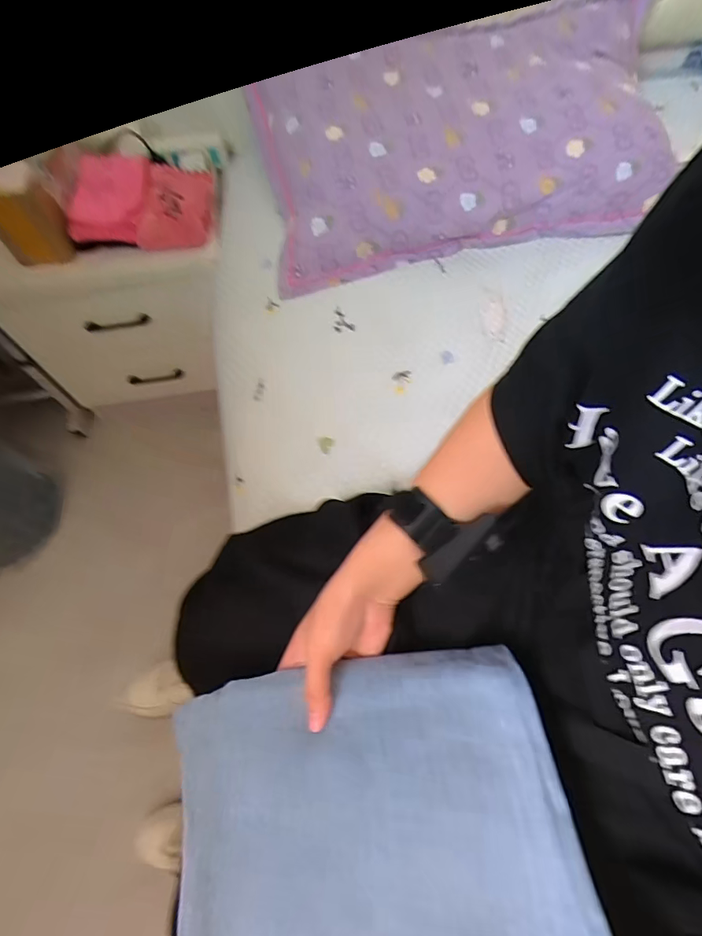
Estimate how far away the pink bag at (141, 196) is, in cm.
79.5
